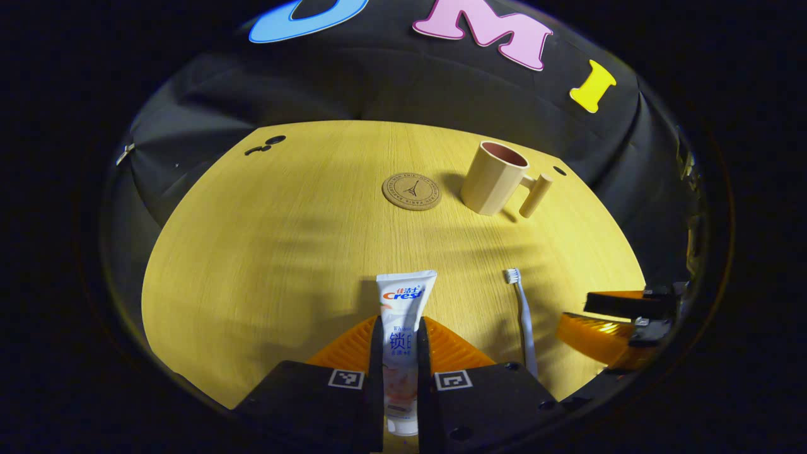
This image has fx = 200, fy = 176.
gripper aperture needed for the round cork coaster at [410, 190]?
approximately 8.8 centimeters
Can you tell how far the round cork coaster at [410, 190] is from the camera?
approximately 29.5 centimeters
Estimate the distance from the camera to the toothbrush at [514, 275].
approximately 21.3 centimeters
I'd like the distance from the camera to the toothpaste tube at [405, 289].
approximately 12.5 centimeters
